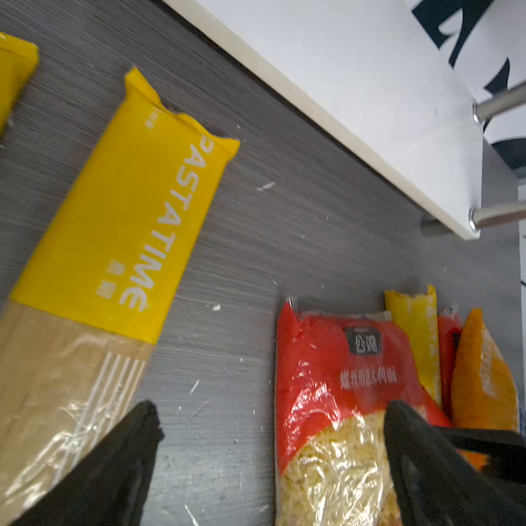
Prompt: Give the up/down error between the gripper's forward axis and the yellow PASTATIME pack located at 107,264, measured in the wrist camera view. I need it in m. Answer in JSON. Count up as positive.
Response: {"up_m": 0.004}

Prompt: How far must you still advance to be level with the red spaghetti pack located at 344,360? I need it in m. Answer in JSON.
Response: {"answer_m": 0.126}

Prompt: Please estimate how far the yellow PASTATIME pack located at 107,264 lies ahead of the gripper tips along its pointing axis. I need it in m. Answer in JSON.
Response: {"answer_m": 0.090}

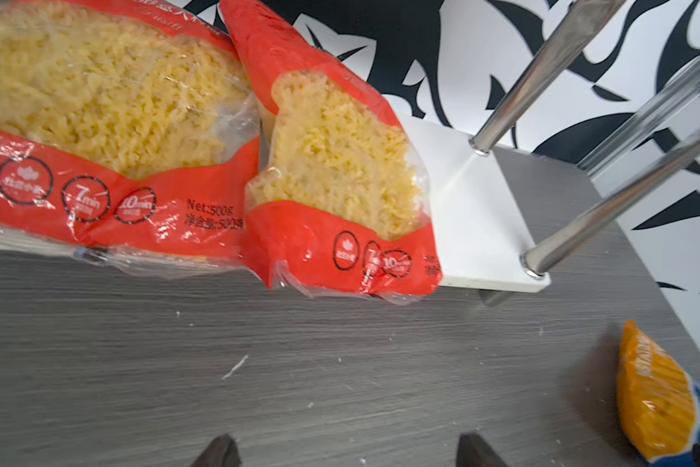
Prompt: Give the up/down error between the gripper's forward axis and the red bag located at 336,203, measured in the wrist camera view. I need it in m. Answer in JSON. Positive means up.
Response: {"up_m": 0.012}

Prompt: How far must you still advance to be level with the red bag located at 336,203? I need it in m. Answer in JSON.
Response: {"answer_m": 0.150}

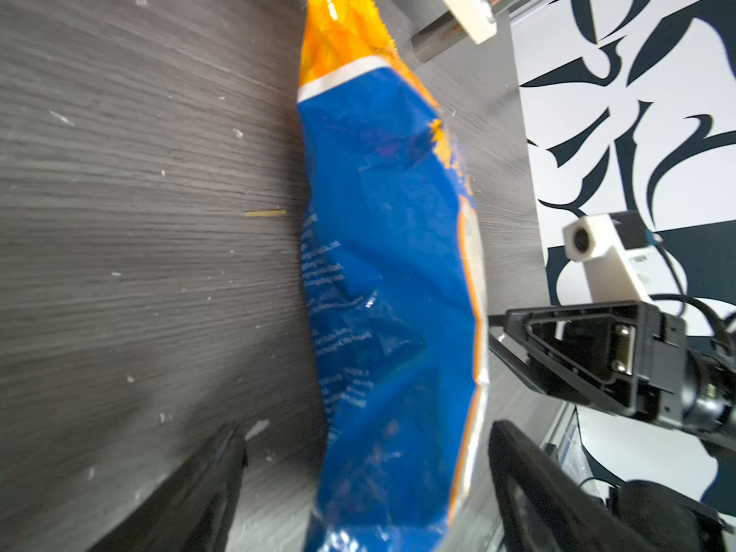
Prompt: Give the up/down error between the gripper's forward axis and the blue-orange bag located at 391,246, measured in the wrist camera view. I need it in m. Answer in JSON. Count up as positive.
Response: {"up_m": 0.041}

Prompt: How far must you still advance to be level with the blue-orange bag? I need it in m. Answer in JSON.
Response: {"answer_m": 0.046}

